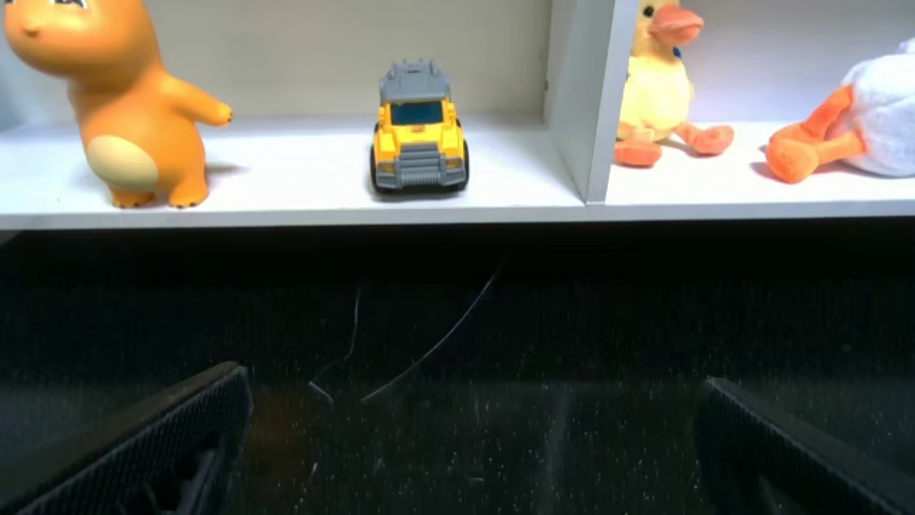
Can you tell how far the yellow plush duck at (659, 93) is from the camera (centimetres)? 33 centimeters
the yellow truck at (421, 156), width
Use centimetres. 5 centimeters
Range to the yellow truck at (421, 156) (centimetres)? 28 centimeters
